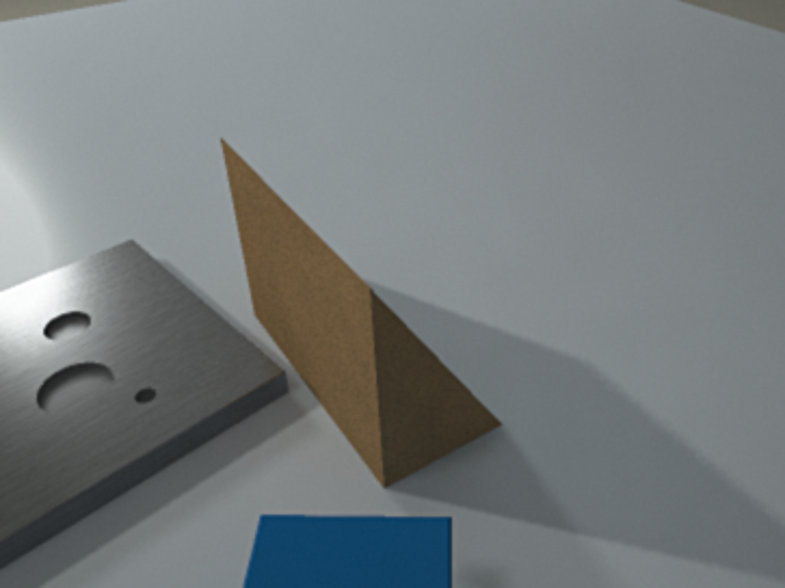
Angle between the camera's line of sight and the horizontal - 38 deg
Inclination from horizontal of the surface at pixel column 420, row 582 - 0 deg
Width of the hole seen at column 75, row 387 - 29 millimetres
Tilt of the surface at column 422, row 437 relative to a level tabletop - 90 deg
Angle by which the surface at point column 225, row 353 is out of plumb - 90 deg
